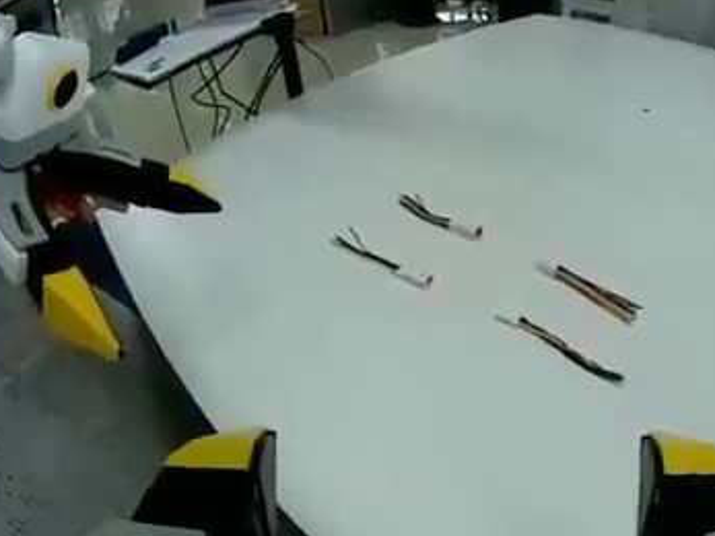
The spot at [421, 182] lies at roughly 41.5cm from the camera.
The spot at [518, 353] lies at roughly 24.8cm from the camera.
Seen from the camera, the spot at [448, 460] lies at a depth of 20.8cm.
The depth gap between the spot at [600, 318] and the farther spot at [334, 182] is 19.8cm.
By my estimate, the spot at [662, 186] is 33.7cm from the camera.
